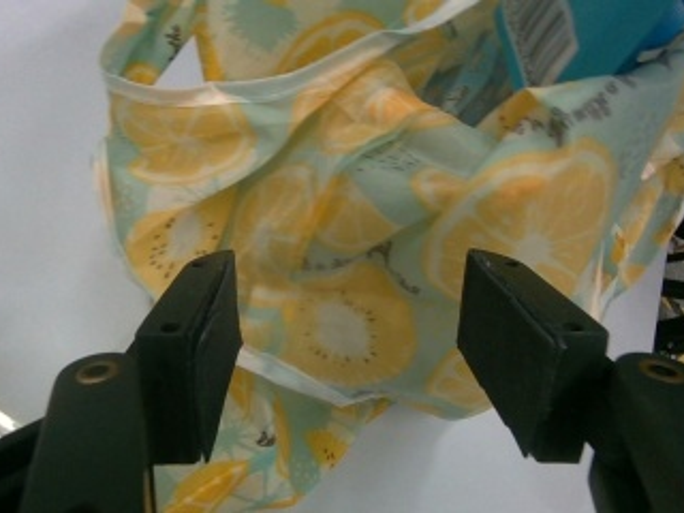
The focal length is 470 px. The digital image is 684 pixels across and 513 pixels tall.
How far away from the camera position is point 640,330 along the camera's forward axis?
14.13 inches

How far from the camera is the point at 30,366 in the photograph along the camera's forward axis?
0.18 m

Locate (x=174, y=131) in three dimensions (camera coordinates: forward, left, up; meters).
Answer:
(0.116, 0.043, 0.032)

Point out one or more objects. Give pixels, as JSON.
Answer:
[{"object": "bag", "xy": [355, 244]}]

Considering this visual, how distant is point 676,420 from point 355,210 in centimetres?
9.0

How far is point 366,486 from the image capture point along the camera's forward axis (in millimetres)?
223

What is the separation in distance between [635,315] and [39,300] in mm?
390

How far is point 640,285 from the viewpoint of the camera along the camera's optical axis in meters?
0.38

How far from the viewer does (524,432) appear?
0.257ft

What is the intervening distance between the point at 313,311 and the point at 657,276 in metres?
0.35

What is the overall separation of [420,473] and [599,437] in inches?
7.32

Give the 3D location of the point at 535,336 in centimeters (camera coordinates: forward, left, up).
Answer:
(7.6, -3.0, -1.3)

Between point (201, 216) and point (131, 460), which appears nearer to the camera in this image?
point (131, 460)

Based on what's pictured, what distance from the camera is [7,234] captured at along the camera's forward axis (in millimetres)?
194

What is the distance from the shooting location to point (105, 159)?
0.12m

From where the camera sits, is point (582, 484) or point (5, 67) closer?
point (5, 67)

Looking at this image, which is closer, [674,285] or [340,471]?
[340,471]

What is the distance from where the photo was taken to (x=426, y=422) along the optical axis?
0.25 m
